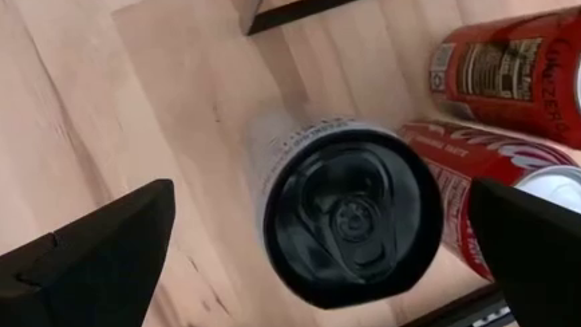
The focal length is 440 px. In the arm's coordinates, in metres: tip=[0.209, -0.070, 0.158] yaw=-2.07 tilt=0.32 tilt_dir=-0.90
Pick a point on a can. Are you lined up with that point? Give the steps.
Can: pixel (576, 75)
Going straight down, the gripper lands at: (315, 179)
Offset right in the image: about 0.112 m
Offset up in the image: about 0.031 m
Image right, in the arm's axes = (cos(yaw), sin(yaw)) = (cos(-2.07), sin(-2.07)) = (-0.479, -0.878)
Image up, in the arm's axes = (-sin(yaw), cos(yaw)) = (0.878, -0.479)
Move = offset right * image right + offset up * image up = 0.112 * (-0.479, -0.878) + 0.031 * (0.878, -0.479) = (-0.026, -0.113) m
New position = tip + move = (0.209, -0.070) + (-0.026, -0.113) = (0.183, -0.183) m
Distance to move = sqrt((-0.026)^2 + (-0.113)^2) = 0.116 m
Lined up (within 0.02 m)? 0.116 >= 0.02, so no
